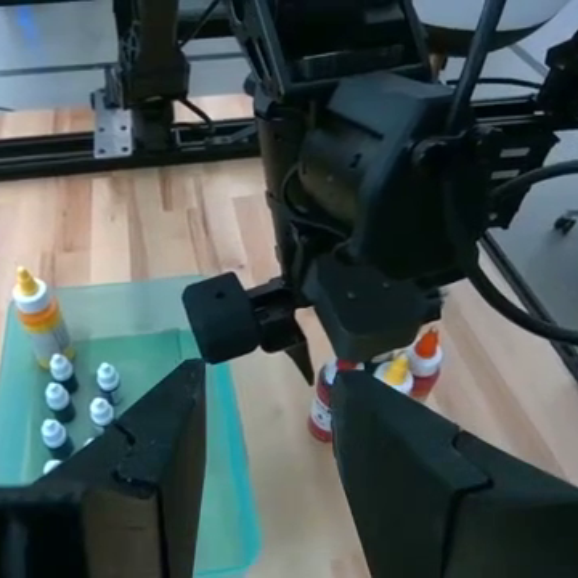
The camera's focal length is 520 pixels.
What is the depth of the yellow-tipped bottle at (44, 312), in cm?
42.9
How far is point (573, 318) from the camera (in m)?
1.636
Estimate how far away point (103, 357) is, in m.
0.501
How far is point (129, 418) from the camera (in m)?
0.076
